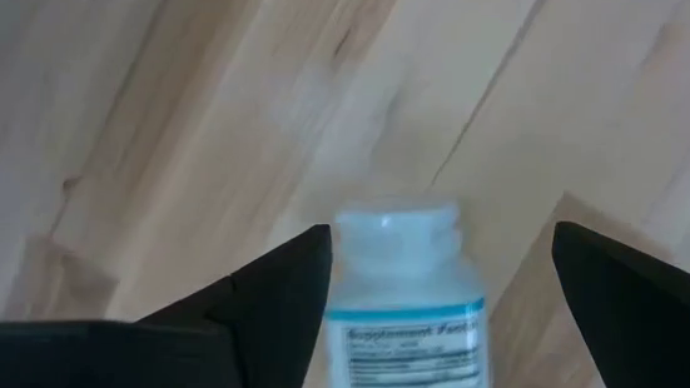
How far to the left or right of where the gripper is pointing is the white labelled medicine bottle at (x=405, y=311), in cm?
Answer: 1.0cm to the left
Quick one: depth of the white labelled medicine bottle at (x=405, y=311)?
A: 11.0cm
B: 5.3cm
C: 1.2cm
D: 2.6cm
Answer: A
Seen from my wrist camera, is the white labelled medicine bottle at (x=405, y=311) above or below my line, and how far, in cm?
Answer: 1.8cm down
